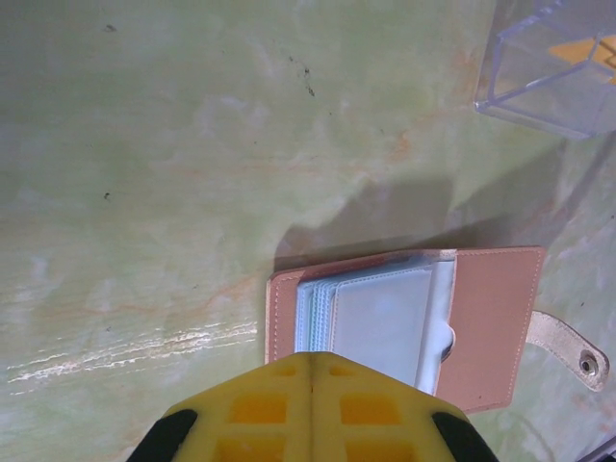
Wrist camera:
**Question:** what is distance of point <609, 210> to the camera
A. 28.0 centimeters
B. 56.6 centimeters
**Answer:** A

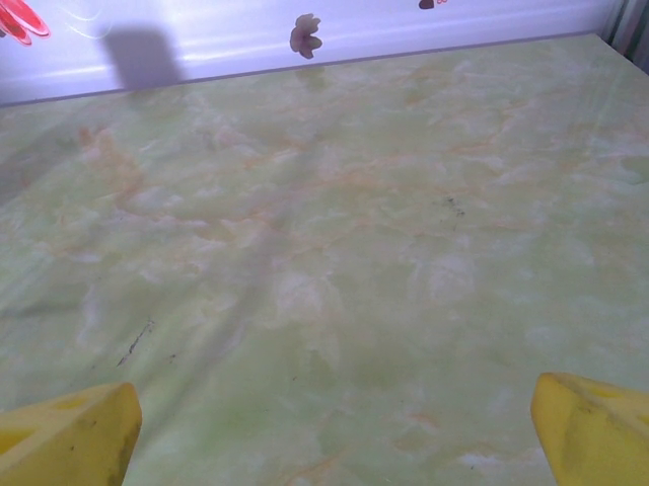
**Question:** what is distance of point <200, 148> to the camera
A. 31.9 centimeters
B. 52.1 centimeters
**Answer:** A

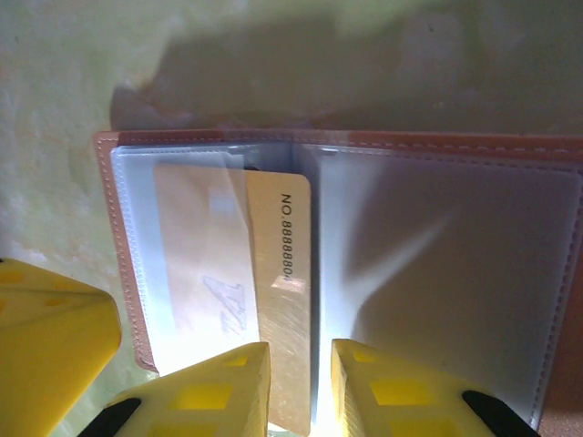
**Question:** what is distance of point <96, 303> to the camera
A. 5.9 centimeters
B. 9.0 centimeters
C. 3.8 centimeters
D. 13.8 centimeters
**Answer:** B

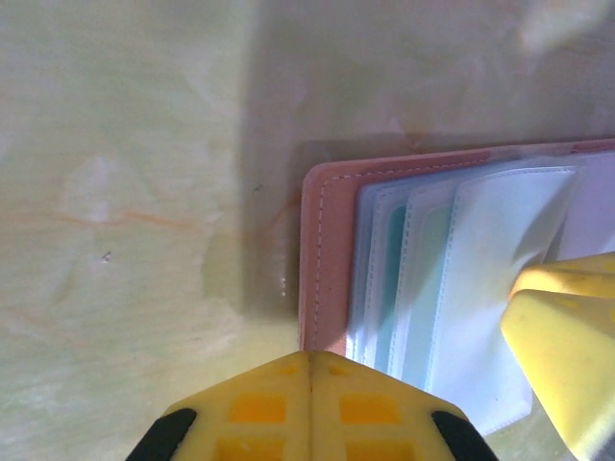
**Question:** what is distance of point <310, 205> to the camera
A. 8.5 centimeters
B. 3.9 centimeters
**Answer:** A

